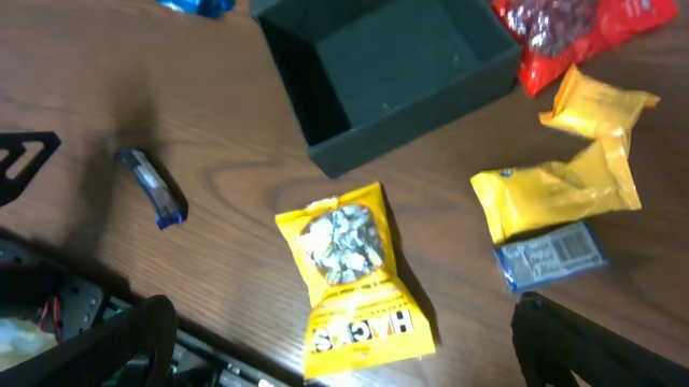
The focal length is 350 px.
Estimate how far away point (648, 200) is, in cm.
29.4
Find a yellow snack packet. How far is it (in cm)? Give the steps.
Location: (369, 328)
Edge pixels: (336, 198), (370, 365)
Size in pixels = sqrt((370 - 336)^2 + (365 - 198)^2) = 170 px
Real size ≈ 15.7 cm
Distance = focal length * real size / size in pixels = 350 * 15.7 / 170 = 32.3 cm
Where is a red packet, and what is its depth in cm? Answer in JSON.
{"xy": [567, 30], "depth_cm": 31.5}
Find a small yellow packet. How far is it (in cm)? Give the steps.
Location: (596, 109)
Edge pixels: (588, 137), (607, 85)
Size in pixels = sqrt((607 - 588)^2 + (137 - 85)^2) = 55 px
Real size ≈ 4.7 cm
Distance = focal length * real size / size in pixels = 350 * 4.7 / 55 = 29.9 cm
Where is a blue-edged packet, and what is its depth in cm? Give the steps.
Location: (551, 257)
Edge pixels: (501, 272), (597, 242)
Size in pixels = sqrt((597 - 501)^2 + (272 - 242)^2) = 101 px
Real size ≈ 7.7 cm
Distance = focal length * real size / size in pixels = 350 * 7.7 / 101 = 26.7 cm
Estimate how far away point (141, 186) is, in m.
0.426
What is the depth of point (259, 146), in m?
0.418
